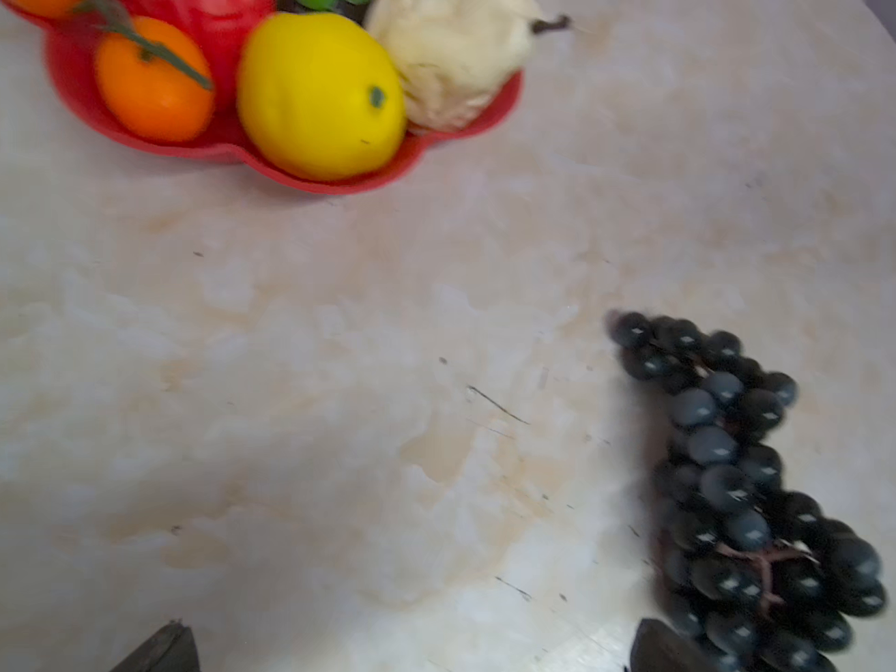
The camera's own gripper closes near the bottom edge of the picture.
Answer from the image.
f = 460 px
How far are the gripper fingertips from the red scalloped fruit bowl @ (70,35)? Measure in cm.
Approx. 25.2 centimeters
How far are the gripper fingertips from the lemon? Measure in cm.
Approx. 17.9 centimeters
